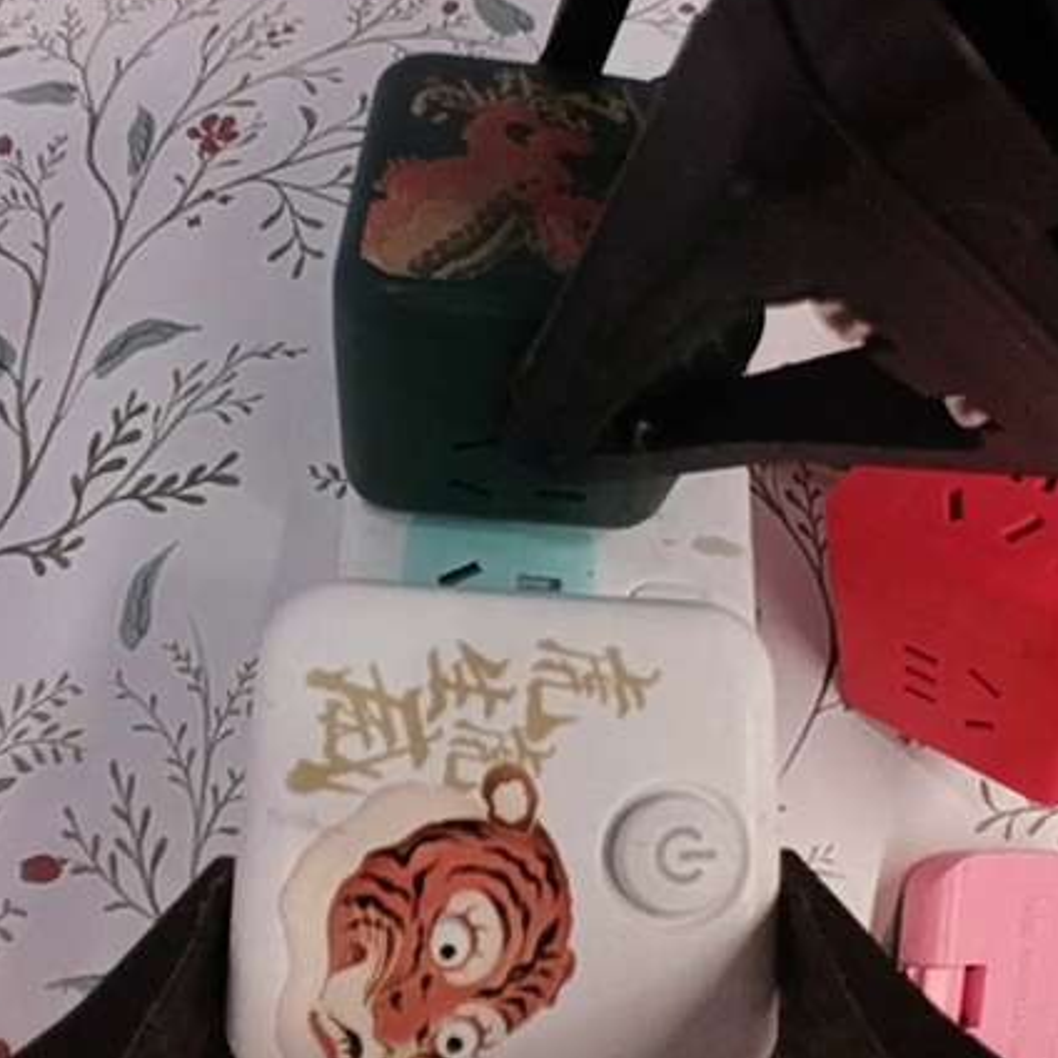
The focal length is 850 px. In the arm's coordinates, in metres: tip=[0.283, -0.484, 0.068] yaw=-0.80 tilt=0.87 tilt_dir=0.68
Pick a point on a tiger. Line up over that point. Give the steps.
Tiger: at (452, 917)
Where the gripper would land: (501, 907)
Offset right in the picture ≈ -0.007 m
Offset up in the picture ≈ 0.001 m
Picture right, in the arm's axes = (cos(yaw), sin(yaw)) = (cos(-0.80), sin(-0.80)) = (0.697, -0.717)
Picture up, in the arm's axes = (-sin(yaw), cos(yaw)) = (0.717, 0.697)
Move = offset right · picture right + offset up · picture up = -0.007 · (0.697, -0.717) + 0.001 · (0.717, 0.697) = (-0.004, 0.006) m
Target = tip + move = (0.283, -0.484) + (-0.004, 0.006) = (0.279, -0.478) m
Length of the move = √((-0.004)² + 0.006²) = 0.007 m
Lined up to begin with (within 0.02 m)? 0.007 < 0.02, so yes
